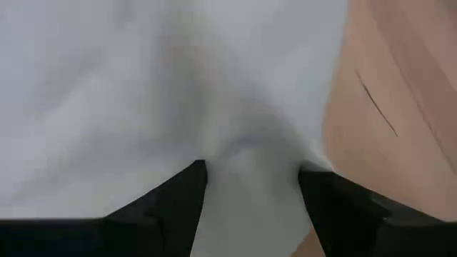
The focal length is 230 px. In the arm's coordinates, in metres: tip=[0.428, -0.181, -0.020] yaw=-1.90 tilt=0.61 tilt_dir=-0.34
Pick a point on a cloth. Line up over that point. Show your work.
Cloth: pixel (151, 85)
Going straight down, the gripper lands at: (252, 169)
Error right in the image ≈ -0.050 m
Error up in the image ≈ 0.041 m
Image right, in the arm's axes = (cos(yaw), sin(yaw)) = (cos(-1.90), sin(-1.90)) = (-0.323, -0.946)
Image up, in the arm's axes = (-sin(yaw), cos(yaw)) = (0.946, -0.323)
Move = error right * image right + error up * image up = -0.050 * (-0.323, -0.946) + 0.041 * (0.946, -0.323) = (0.055, 0.034) m
New position = tip + move = (0.428, -0.181) + (0.055, 0.034) = (0.483, -0.147) m
Length of the move = sqrt(0.055^2 + 0.034^2) = 0.065 m
Lined up before the move (within 0.02 m)? 0.065 >= 0.02, so no
